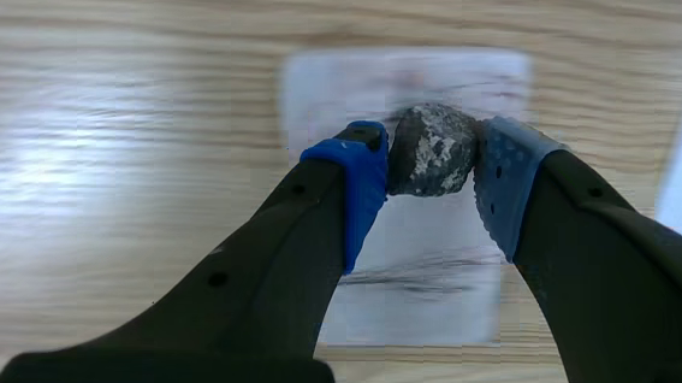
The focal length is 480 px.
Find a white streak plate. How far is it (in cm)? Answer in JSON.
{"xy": [481, 82], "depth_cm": 11.6}
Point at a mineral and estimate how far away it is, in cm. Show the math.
Pixel: (432, 149)
Endpoints: (390, 148), (477, 152)
Size in the image = √((477 - 390)² + (152 - 148)²) = 87 px
Actual size ≈ 2.3 cm
Depth = focal length · actual size / size in the image = 480 · 2.3 / 87 = 12.7 cm
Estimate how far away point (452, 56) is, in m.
0.12
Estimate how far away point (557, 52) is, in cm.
12.6
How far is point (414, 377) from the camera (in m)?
0.18
